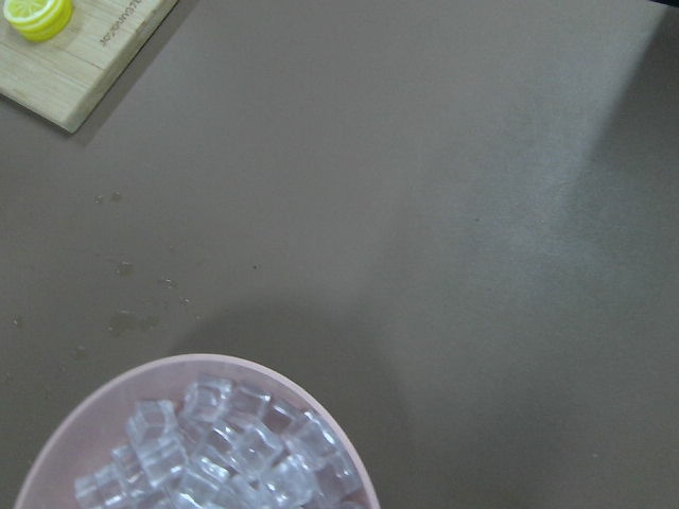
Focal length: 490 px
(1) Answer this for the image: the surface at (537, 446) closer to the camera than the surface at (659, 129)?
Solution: yes
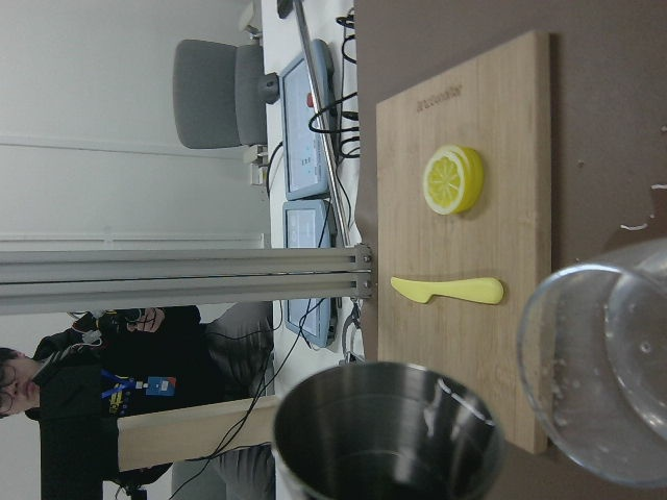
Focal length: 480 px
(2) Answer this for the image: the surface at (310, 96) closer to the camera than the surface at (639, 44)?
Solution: no
